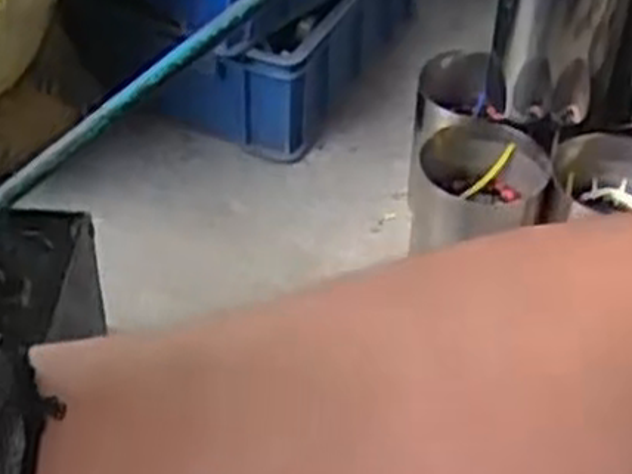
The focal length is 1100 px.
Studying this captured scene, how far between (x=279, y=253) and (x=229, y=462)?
904mm

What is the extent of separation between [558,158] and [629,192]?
9.0cm

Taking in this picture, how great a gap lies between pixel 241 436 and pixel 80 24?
104.3cm

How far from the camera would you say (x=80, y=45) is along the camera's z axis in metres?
1.281

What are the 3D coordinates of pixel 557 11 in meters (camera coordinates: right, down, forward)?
(0.230, -0.216, 1.040)

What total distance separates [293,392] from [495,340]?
60 mm

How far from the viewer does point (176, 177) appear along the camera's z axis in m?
1.285

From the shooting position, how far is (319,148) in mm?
1314

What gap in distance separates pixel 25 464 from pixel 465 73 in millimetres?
1043

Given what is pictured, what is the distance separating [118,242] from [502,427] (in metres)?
0.884

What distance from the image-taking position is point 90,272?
83.7 cm

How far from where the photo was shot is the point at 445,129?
1106 millimetres

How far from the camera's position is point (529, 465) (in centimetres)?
32.2

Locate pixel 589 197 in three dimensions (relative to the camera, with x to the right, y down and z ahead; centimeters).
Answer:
(27.7, -4.2, 112.1)

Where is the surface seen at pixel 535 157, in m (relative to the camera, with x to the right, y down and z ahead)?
(0.217, -0.080, 1.094)

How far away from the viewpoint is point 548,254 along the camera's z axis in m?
0.346

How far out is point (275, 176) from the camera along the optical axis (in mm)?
1284

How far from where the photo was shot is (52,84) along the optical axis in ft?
4.276

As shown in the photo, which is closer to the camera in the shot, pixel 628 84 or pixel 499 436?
pixel 499 436
